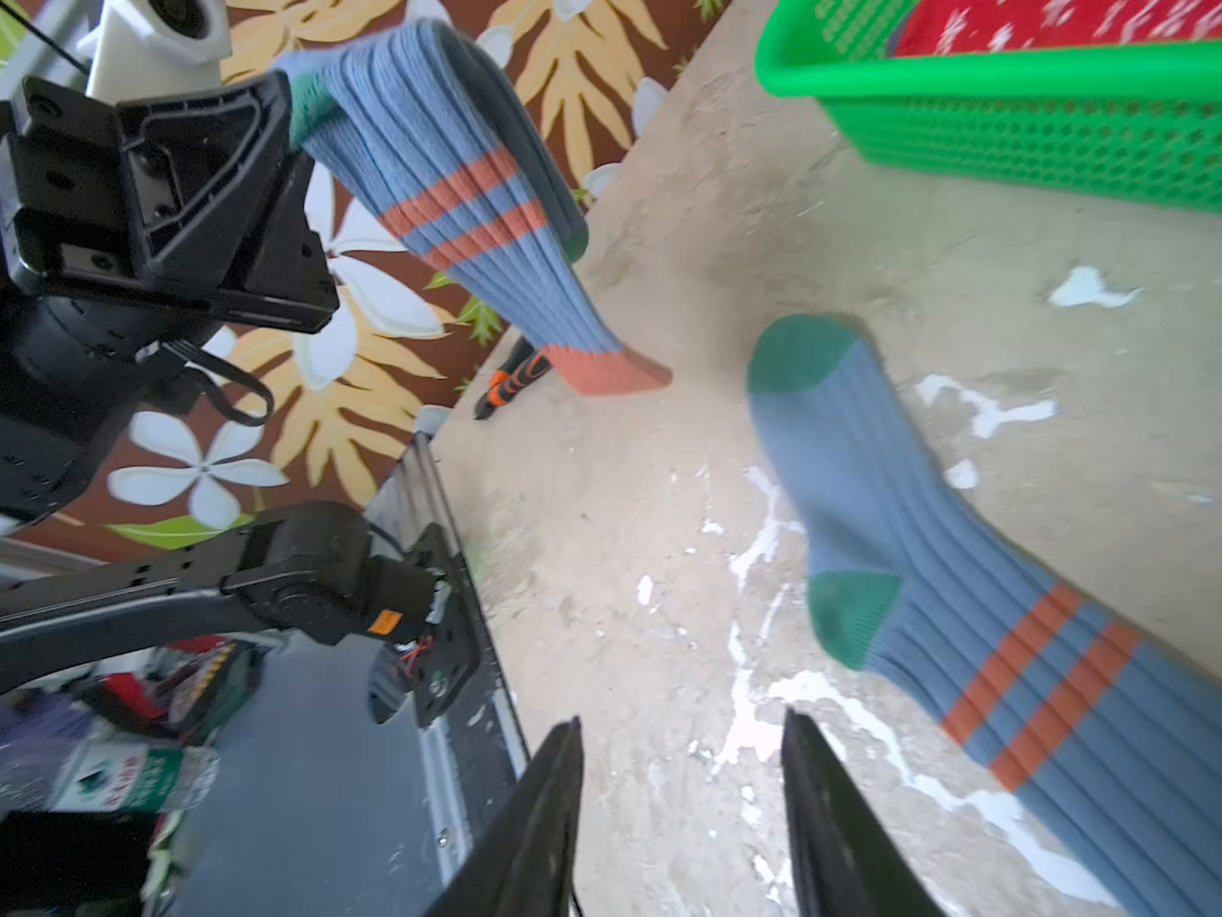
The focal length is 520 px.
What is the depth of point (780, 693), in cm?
24.8
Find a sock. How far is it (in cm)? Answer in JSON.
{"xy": [392, 122], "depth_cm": 18.1}
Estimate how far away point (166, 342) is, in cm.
23.4
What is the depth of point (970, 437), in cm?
24.1
